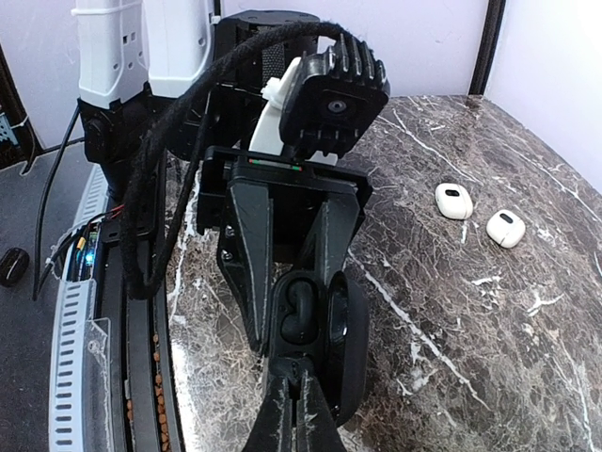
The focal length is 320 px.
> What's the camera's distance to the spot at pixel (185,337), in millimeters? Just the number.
261
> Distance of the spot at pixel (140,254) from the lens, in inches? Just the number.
12.7
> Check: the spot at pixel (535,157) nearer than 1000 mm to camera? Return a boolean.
True
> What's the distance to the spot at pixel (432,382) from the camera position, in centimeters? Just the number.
8.4
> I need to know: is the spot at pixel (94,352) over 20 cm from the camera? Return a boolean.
True
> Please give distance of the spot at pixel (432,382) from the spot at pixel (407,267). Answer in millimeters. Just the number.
239
